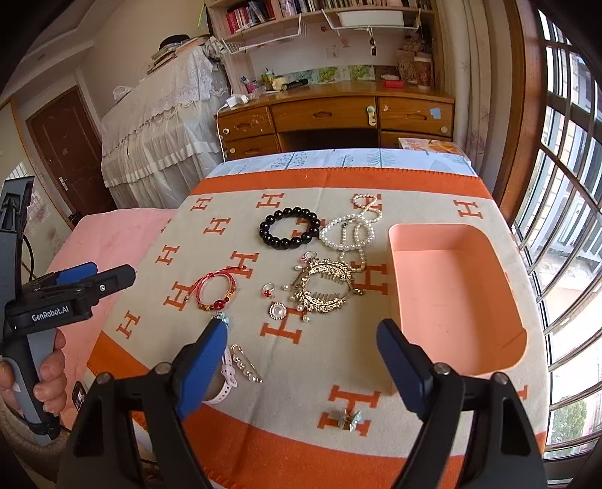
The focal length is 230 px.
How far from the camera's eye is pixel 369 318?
0.750 ft

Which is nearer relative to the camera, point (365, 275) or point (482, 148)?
point (365, 275)

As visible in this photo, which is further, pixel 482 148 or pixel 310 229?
pixel 482 148

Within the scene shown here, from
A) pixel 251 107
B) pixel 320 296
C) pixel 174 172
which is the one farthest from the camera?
pixel 174 172

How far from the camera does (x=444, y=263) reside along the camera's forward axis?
24.6 cm

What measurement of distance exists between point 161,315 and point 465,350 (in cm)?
38.6

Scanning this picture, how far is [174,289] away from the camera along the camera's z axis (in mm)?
312

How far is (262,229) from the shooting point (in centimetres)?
34.7

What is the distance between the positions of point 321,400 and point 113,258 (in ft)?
2.953

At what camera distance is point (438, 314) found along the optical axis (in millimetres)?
208

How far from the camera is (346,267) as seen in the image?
0.275 m

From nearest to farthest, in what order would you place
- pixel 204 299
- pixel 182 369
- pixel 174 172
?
pixel 182 369 < pixel 204 299 < pixel 174 172

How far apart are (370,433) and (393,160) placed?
480mm

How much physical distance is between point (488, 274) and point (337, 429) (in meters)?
0.226

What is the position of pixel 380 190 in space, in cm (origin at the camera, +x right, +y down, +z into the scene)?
(13.4, -11.8, 36.6)

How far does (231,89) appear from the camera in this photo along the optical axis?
1.085 metres

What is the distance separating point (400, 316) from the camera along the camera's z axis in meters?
0.174

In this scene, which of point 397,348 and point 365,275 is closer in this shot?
point 397,348

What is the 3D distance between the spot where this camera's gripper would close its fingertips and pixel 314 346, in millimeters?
106

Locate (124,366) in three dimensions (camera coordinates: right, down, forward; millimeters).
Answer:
(-260, 157, 236)

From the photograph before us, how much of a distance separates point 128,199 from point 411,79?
2.363 metres

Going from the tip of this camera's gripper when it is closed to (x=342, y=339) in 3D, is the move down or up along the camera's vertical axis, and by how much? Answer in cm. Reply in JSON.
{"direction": "down", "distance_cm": 4.4}

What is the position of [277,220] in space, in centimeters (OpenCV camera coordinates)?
(-3.8, -6.2, 36.4)

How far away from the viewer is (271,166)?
20.21 inches

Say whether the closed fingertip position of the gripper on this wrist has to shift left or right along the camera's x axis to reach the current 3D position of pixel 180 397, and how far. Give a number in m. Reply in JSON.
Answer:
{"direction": "left", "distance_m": 0.042}

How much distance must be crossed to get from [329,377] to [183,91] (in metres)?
1.510

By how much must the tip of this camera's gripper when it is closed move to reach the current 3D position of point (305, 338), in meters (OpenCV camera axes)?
(0.003, 0.045, 0.099)
